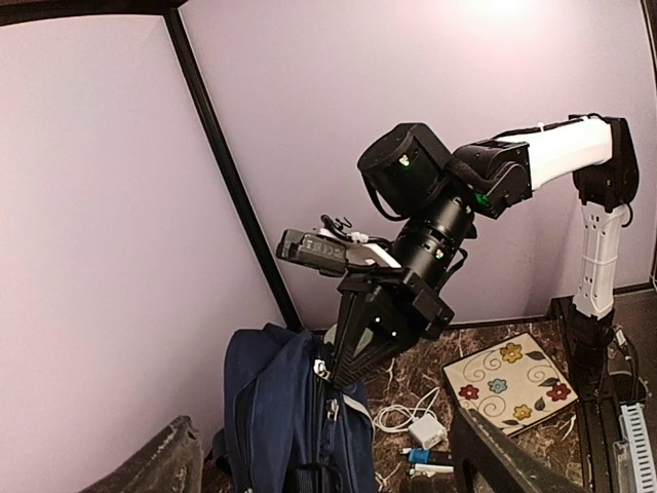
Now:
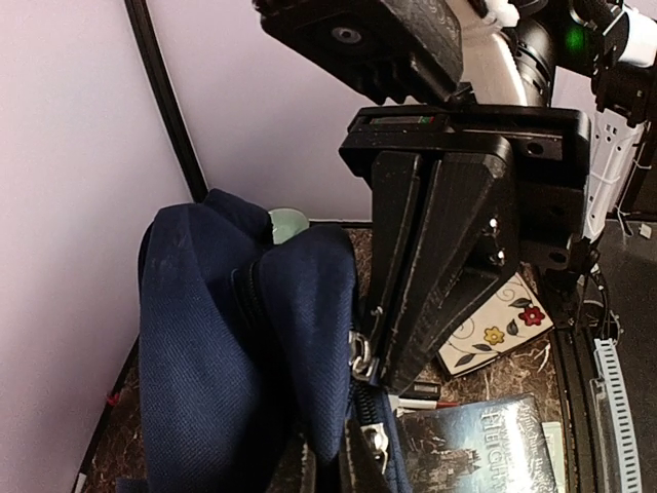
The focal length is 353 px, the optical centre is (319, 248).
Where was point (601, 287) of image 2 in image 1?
[628, 357]
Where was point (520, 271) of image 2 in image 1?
[551, 354]
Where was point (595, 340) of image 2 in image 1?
[622, 407]
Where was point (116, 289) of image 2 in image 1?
[215, 380]
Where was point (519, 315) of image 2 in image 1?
[547, 393]
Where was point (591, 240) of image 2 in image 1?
[599, 317]
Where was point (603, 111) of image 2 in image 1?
[586, 204]
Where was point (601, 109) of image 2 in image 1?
[582, 205]
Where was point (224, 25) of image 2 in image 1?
[294, 173]
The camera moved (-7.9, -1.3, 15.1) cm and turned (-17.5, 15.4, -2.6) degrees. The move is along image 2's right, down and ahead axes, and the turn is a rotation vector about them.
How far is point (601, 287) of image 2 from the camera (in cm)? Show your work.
Same point in image 1: (628, 357)
Lens distortion: too large to triangulate
Estimated depth: about 48.5 cm
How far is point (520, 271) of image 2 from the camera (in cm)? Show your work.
Same point in image 1: (551, 354)
Lens distortion: too large to triangulate
Estimated depth: about 57.8 cm
